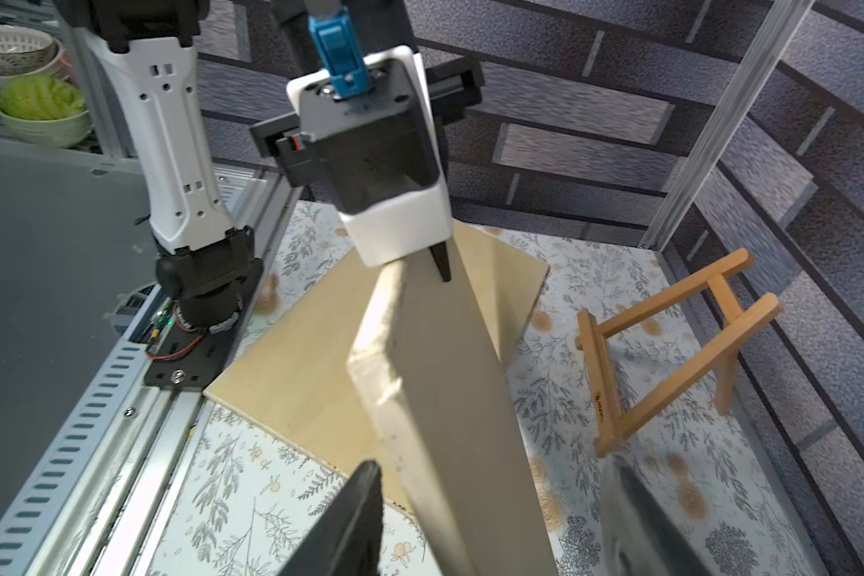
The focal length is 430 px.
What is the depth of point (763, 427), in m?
0.66
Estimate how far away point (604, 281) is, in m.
0.80
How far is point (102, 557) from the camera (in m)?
0.37
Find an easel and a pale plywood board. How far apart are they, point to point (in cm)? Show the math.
Easel: pixel (720, 355), depth ≈ 47.6 cm
Pale plywood board: pixel (286, 384), depth ≈ 51.1 cm
Difference across the image ≈ 49.6 cm
Depth difference = 51.1 - 47.6 = 3.5 cm
Straight-line distance = √(difference across the image² + depth difference²) = √(49.6² + 3.5²) = 49.7 cm
